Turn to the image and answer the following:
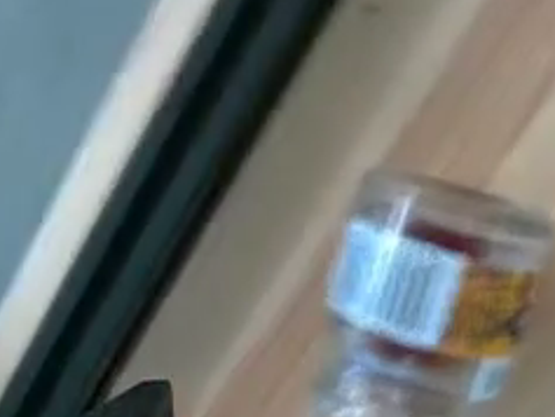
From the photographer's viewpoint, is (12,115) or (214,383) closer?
(214,383)

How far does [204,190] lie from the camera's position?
0.188 m

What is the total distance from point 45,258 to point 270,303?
0.204 ft

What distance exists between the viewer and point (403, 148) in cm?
17.8

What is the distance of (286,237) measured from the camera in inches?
7.48

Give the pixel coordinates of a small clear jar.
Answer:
(427,317)

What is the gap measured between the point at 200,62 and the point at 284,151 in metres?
0.029

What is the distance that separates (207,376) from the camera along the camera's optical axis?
20.1cm

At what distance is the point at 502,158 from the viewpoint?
170 millimetres

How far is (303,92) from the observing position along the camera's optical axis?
186 millimetres

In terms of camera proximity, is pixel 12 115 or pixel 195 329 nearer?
pixel 195 329

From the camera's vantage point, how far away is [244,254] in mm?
194

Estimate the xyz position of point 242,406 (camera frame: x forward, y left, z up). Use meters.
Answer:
(0.198, 0.009, -0.053)

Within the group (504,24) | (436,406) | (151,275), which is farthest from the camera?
(151,275)

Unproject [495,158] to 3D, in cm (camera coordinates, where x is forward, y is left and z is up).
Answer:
(17.1, -4.9, 1.1)

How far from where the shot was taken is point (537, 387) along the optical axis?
170mm

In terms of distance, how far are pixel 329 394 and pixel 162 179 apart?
0.218 feet

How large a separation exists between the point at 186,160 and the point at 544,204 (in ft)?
0.272
